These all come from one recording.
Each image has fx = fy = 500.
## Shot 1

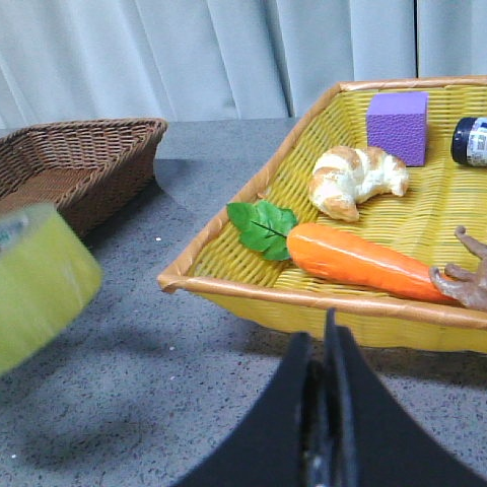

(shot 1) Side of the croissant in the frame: right.
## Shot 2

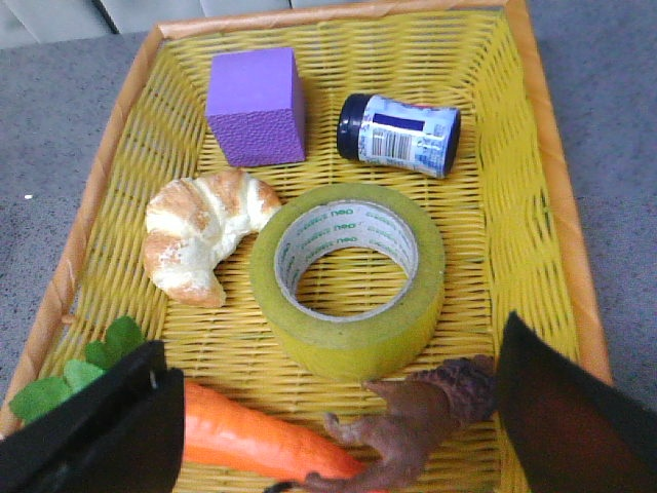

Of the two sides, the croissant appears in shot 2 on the left.
